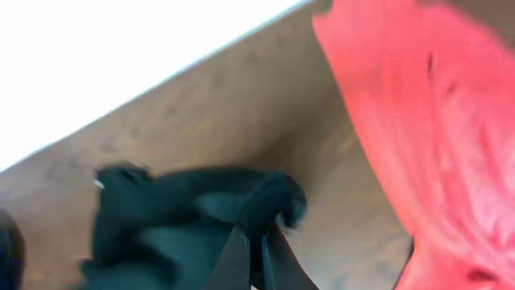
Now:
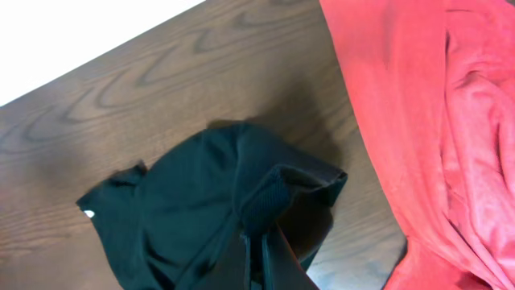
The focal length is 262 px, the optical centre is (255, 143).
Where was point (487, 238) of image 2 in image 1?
[490, 230]
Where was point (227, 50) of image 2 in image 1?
[243, 82]
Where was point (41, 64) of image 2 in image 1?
[92, 103]
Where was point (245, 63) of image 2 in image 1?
[258, 92]
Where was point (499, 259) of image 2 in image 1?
[503, 251]
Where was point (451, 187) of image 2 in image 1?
[448, 184]
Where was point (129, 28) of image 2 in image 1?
[163, 71]
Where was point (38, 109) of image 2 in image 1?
[85, 142]
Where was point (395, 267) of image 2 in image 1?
[405, 265]
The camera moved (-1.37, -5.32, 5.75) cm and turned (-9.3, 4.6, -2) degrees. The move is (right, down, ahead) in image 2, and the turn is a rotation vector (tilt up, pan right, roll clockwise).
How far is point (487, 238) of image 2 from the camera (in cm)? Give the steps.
In image 1: (490, 230)
Lens distortion: small
Without the rotation = (490, 230) rotated by (9.3, -4.6, 2) degrees = (444, 188)
Parallax in y = 188 - 238 = -50 px
Pixels from centre = 188 - 143 = 45 px
Depth = (focal length * move down - pixels from centre * move ahead) / parallax = (262 * (-5.32) - 45 * 5.75) / (-50) = (-1393.84 - 258.75) / (-50) = -1652.59 / (-50) = 33.1 cm
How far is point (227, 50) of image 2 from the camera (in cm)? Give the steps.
In image 1: (243, 82)
Lens distortion: small
Without the rotation = (243, 82) rotated by (9.3, -4.6, 2) degrees = (224, 34)
Parallax in y = 34 - 50 = -16 px
Pixels from centre = 34 - 143 = -109 px
Depth = (focal length * move down - pixels from centre * move ahead) / parallax = (262 * (-5.32) - (-109) * 5.75) / (-16) = (-1393.84 - (-626.75)) / (-16) = -767.09 / (-16) = 47.9 cm
